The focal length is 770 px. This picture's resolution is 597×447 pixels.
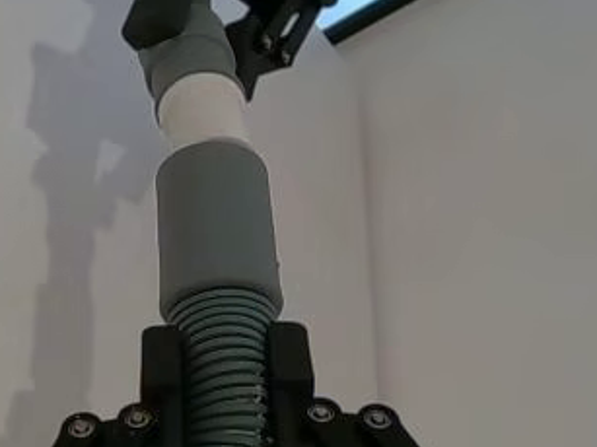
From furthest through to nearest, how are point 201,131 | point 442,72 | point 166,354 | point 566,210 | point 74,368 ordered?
point 442,72
point 566,210
point 74,368
point 201,131
point 166,354

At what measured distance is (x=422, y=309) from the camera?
69.4 cm

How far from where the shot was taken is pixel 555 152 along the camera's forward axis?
0.700 meters

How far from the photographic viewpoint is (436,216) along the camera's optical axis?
742 mm

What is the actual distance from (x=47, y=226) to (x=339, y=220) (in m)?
0.384

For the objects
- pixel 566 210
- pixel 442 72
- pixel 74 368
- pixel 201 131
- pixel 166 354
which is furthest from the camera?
pixel 442 72

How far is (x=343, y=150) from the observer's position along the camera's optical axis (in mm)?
778

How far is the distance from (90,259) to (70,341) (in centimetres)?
5.0

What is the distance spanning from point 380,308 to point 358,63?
351 millimetres

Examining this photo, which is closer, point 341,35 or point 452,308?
point 452,308

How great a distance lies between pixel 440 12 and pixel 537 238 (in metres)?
0.345

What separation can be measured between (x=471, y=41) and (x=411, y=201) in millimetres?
195

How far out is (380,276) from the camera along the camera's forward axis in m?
0.744

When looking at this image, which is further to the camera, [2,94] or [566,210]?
[566,210]

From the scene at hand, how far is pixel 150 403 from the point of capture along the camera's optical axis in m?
0.153

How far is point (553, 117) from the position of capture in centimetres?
72.1

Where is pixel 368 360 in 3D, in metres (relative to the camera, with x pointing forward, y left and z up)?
(0.670, -0.059, -0.119)

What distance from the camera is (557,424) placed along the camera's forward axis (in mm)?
566

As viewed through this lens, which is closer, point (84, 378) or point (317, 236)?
point (84, 378)

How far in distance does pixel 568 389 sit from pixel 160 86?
454 millimetres

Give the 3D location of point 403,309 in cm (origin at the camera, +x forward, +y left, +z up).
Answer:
(70.7, -9.3, -7.9)

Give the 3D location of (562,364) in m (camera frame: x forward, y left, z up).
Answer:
(0.591, -0.194, -0.105)

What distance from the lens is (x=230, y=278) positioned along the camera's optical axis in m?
0.173
